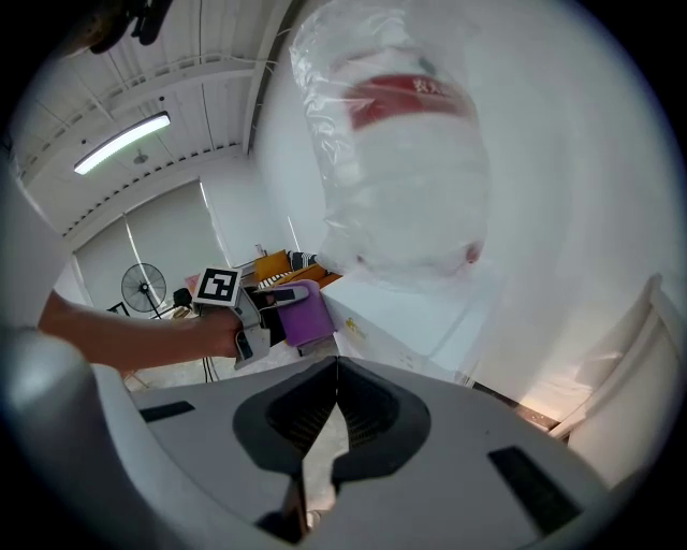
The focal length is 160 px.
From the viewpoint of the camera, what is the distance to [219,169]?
218.0 cm

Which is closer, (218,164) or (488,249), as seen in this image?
(488,249)

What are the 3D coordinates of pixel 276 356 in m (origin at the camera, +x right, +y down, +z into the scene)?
(-0.597, 0.722, 1.344)

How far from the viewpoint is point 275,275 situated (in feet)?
7.77

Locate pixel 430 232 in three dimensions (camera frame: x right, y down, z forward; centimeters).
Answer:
(10.9, -5.5, 17.8)

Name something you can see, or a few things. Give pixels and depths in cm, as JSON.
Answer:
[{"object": "bottle", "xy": [398, 152], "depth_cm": 14.0}]

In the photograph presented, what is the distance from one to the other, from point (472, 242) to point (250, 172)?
3455 millimetres

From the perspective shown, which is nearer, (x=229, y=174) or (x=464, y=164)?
(x=464, y=164)

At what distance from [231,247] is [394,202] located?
3.16 metres

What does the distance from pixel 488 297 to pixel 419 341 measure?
129 millimetres

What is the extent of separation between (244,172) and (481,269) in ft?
11.52

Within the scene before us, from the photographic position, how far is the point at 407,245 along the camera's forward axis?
196mm

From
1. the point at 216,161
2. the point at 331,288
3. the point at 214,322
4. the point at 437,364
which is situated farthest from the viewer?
the point at 216,161

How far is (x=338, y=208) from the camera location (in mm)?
217

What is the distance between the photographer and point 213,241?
2430 mm

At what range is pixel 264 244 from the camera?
2.77 meters

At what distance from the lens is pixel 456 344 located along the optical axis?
0.14 metres

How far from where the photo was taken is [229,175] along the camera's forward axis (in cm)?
227.9
